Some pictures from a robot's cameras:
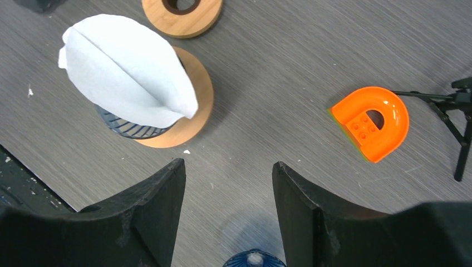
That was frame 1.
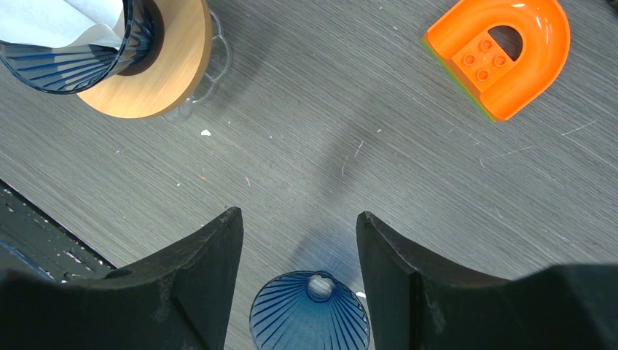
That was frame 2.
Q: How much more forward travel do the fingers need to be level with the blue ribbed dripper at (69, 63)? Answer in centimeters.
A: Approx. 9.7 cm
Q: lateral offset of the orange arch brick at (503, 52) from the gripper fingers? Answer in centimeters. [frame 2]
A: Right by 15.6 cm
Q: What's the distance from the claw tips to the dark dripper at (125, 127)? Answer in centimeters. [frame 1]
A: Approx. 13.5 cm
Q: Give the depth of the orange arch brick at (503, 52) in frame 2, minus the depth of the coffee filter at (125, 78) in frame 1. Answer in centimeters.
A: 5.6 cm
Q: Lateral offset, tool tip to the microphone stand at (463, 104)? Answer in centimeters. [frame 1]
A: Right by 28.2 cm
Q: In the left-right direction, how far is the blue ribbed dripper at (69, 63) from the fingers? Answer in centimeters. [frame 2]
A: Left by 14.2 cm
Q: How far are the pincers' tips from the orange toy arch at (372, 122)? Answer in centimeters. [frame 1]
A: Approx. 26.3 cm
